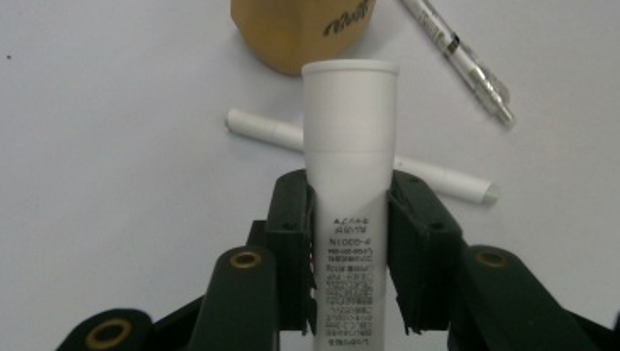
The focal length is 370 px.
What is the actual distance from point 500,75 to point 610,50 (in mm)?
76

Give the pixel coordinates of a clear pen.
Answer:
(454, 39)

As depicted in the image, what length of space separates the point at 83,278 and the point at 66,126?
0.289 feet

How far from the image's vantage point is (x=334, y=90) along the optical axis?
0.09 metres

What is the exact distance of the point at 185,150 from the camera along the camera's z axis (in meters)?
0.20

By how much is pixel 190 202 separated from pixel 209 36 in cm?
10.9

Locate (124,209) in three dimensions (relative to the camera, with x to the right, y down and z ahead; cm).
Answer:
(-9.5, 1.7, 18.8)

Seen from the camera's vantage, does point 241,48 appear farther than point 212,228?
Yes

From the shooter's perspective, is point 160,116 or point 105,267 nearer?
point 105,267

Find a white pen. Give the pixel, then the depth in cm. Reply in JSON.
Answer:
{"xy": [446, 180], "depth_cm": 18.3}

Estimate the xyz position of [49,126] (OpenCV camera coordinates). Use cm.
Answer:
(-14.6, -2.8, 20.6)

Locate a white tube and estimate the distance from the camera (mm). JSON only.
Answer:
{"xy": [349, 129], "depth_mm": 86}

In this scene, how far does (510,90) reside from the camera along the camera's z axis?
0.22 m

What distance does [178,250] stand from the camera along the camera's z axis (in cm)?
18.0

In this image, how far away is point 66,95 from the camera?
214 millimetres

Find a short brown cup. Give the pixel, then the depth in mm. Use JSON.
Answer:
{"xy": [302, 19], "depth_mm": 178}

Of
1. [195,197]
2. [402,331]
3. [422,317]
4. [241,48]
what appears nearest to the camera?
[422,317]

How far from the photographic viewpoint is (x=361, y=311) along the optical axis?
3.45 inches

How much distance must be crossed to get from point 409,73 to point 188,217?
15.0 cm

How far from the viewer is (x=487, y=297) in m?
0.06

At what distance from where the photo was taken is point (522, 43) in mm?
231
